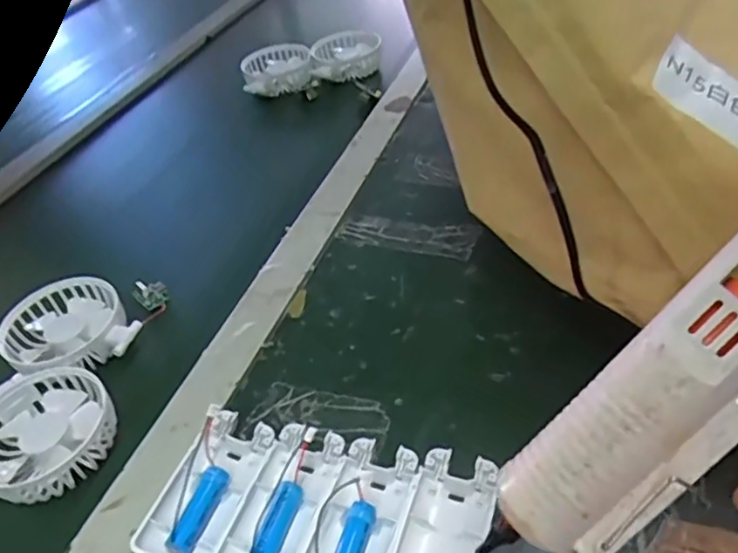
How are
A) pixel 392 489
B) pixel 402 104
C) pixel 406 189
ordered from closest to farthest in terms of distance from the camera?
pixel 392 489
pixel 406 189
pixel 402 104

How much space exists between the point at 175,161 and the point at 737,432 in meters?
0.840

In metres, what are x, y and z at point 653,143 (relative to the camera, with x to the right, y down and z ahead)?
(0.138, -0.064, 0.299)

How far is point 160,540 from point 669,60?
0.357m

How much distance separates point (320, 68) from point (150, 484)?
548mm

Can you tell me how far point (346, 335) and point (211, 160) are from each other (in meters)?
0.508

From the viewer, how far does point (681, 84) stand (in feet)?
0.958

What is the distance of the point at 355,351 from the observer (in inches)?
17.29

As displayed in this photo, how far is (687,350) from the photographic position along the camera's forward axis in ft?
0.724

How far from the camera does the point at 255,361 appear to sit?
44.5cm

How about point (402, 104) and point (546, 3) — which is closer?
point (546, 3)

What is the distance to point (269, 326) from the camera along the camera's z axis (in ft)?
1.538

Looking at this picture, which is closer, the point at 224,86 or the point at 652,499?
the point at 652,499

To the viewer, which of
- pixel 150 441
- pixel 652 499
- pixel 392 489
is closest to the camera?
pixel 652 499

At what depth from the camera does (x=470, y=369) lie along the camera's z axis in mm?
420

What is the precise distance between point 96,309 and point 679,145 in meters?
0.429

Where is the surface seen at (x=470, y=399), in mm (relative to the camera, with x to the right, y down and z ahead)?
(66, 79, 399)

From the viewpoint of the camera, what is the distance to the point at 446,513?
34.7 cm

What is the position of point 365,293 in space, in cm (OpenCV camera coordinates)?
(-0.3, 1.3, 48.2)

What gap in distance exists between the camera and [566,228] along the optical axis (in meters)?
0.352

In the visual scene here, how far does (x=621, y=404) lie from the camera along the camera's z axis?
0.225 meters

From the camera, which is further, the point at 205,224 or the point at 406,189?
the point at 205,224

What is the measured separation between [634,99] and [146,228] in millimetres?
715
